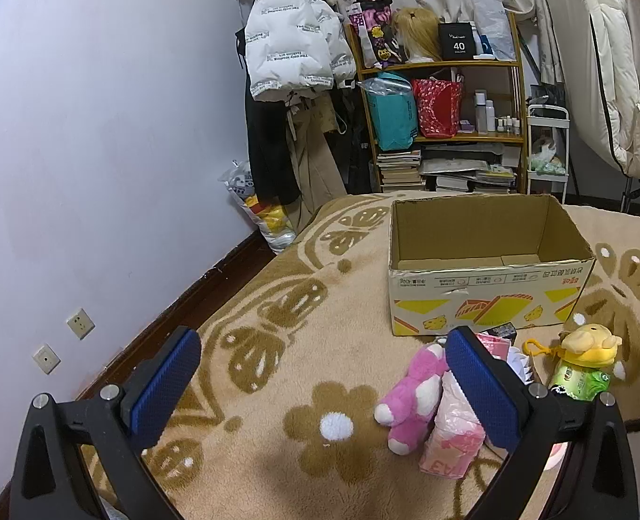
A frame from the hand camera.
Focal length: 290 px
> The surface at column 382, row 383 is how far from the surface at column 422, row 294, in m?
0.108 metres
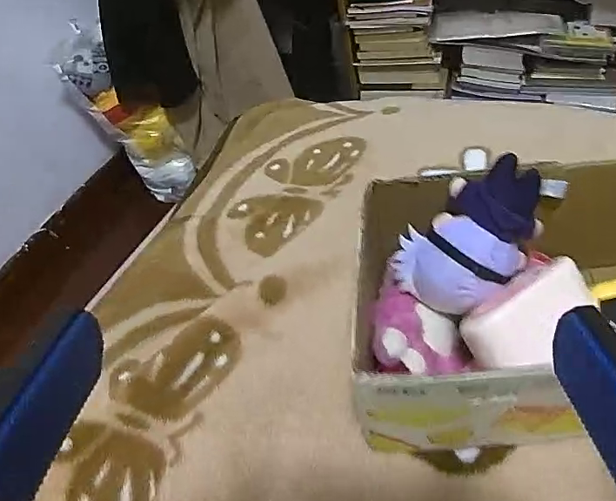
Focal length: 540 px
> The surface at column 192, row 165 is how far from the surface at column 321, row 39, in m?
0.438 metres
